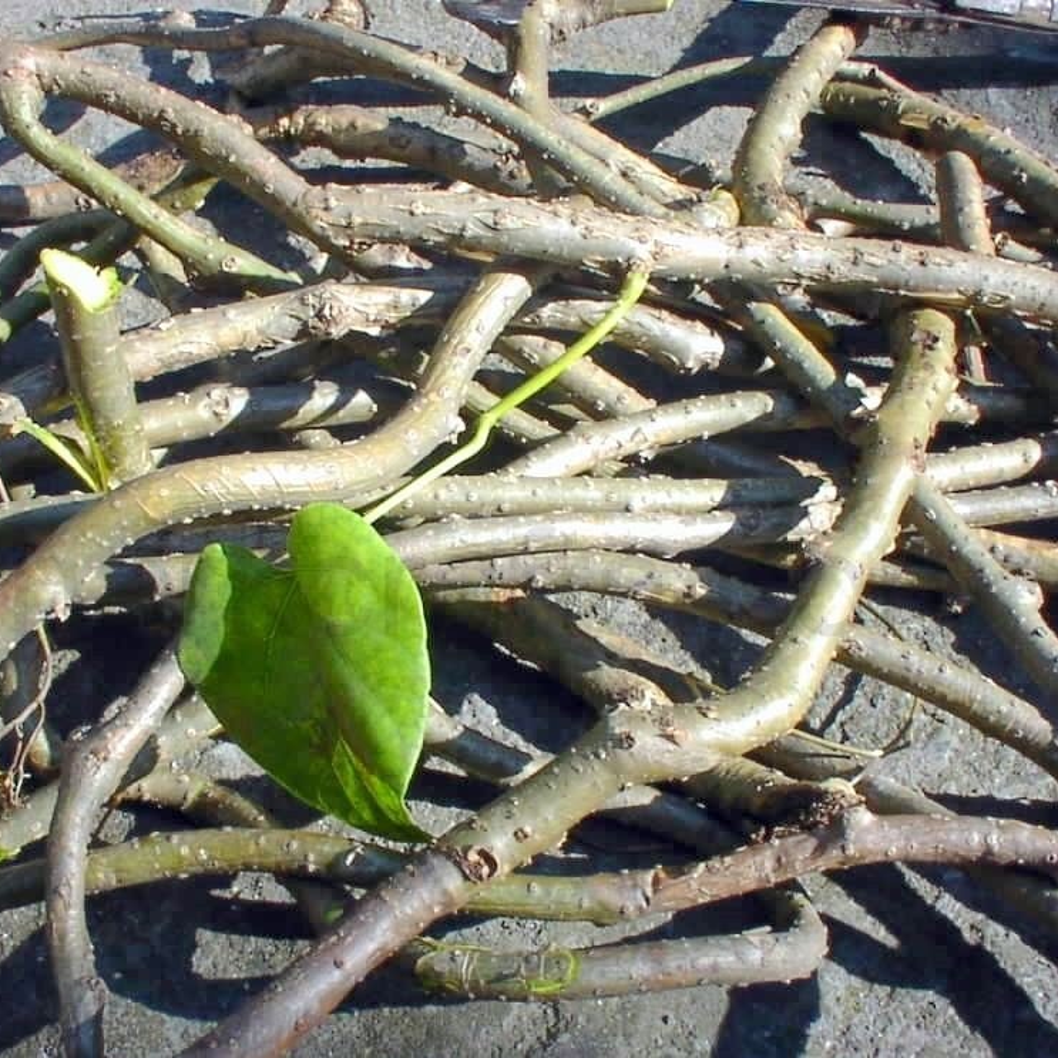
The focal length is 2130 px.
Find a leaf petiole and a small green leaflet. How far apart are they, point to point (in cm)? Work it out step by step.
Leaf petiole: at (521, 393), depth ≈ 57.4 cm
Small green leaflet: at (318, 667), depth ≈ 47.9 cm
Offset in the image plane ≈ 8.5 cm
Depth offset = 57.4 - 47.9 = 9.5 cm
Total distance = √(offset in the image plane² + depth offset²) = √(8.5² + 9.5²) = 12.7 cm
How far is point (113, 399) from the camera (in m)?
0.53
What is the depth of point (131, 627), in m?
0.60
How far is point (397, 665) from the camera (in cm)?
46.5
